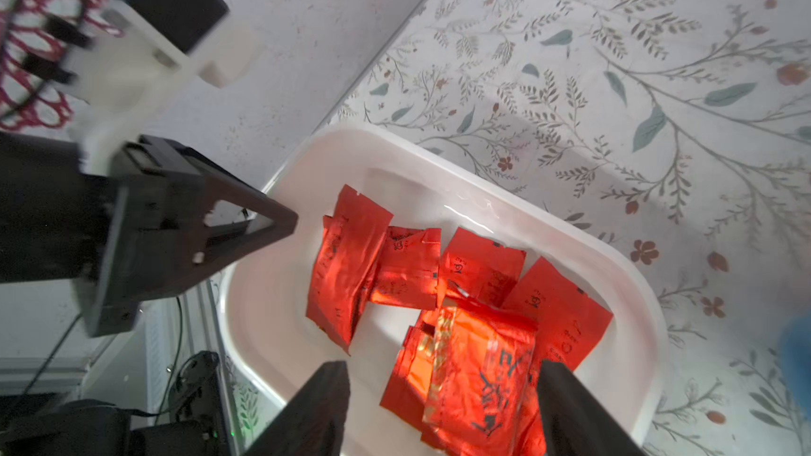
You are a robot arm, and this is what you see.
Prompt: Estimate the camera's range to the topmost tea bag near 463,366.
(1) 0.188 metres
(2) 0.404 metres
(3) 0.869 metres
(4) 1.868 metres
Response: 1

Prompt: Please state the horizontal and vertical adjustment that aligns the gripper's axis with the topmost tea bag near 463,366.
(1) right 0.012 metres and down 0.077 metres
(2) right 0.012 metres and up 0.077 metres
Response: 1

